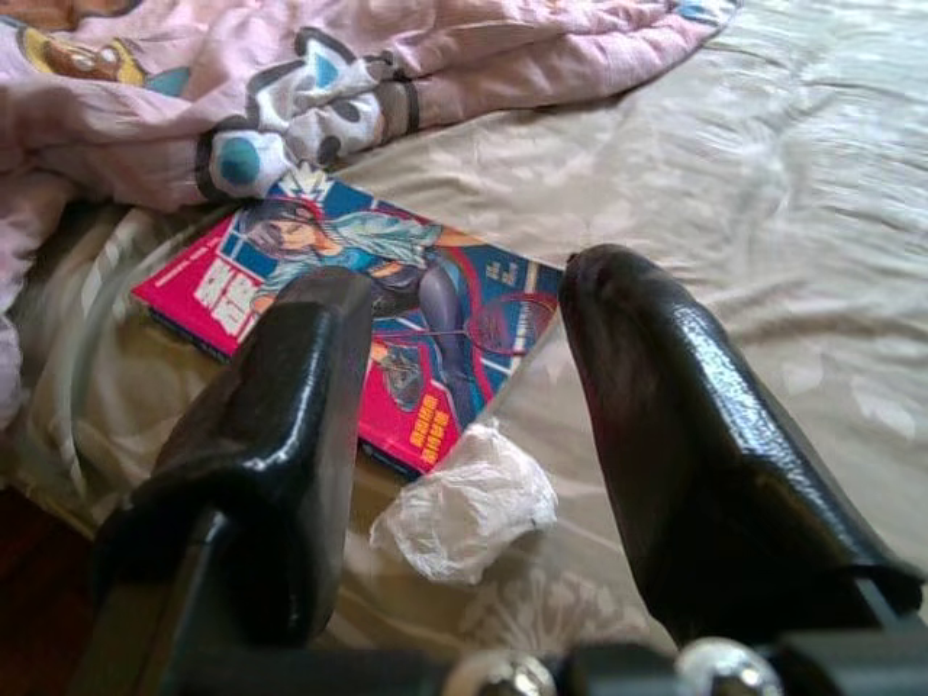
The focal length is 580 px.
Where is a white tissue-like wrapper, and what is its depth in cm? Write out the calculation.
Location: (453, 521)
Edge pixels: (414, 567), (530, 456)
Size in the image = sqrt((530 - 414)^2 + (567 - 456)^2) = 161 px
Actual size ≈ 7.4 cm
Distance from the camera = focal length * actual size / size in the image = 580 * 7.4 / 161 = 26.7 cm
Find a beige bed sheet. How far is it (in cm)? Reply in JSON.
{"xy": [764, 170], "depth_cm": 46.4}
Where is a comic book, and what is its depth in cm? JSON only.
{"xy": [461, 305], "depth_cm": 33.7}
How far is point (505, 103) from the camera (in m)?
0.482
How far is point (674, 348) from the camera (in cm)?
6.5
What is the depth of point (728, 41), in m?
0.607
